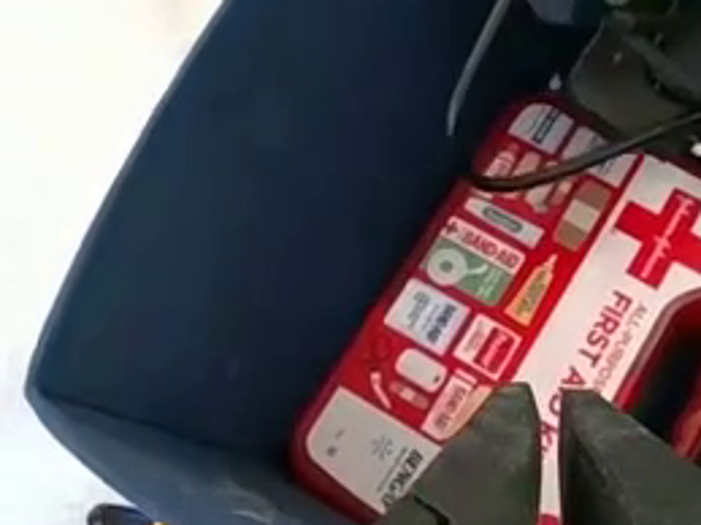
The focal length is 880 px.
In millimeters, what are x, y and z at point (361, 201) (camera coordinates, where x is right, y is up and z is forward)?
(6, 28, 411)

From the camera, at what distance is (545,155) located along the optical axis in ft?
1.499

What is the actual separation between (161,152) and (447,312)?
18.0cm

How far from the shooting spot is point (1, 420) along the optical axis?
1445 mm

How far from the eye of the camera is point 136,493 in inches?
10.07

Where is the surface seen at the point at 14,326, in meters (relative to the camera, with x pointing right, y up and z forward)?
(-0.532, -0.104, 1.498)

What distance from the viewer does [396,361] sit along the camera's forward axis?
0.429 m

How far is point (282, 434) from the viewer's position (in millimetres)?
429

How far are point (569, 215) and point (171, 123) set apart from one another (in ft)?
0.724

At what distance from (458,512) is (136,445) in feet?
0.814

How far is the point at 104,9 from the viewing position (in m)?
1.704

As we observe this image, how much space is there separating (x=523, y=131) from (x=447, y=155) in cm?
4.7

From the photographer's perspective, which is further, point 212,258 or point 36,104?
point 36,104

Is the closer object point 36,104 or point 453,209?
point 453,209

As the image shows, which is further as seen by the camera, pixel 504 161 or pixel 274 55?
pixel 504 161

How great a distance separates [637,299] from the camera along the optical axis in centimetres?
42.2

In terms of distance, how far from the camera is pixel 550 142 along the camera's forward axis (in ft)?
1.510

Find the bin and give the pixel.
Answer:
(228, 193)
